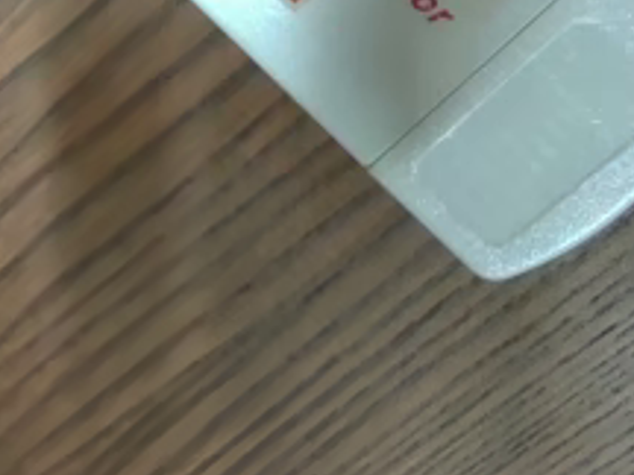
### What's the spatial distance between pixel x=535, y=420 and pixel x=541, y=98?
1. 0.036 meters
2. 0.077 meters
2.

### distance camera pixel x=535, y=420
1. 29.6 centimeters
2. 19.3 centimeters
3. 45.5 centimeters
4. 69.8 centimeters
2.

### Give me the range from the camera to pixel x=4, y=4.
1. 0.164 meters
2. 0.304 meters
1.

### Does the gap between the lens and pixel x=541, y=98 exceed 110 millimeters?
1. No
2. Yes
2.

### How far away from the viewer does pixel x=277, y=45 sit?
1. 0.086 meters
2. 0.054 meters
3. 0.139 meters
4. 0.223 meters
3.

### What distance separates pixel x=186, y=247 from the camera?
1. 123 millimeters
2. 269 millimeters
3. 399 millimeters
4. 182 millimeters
4.

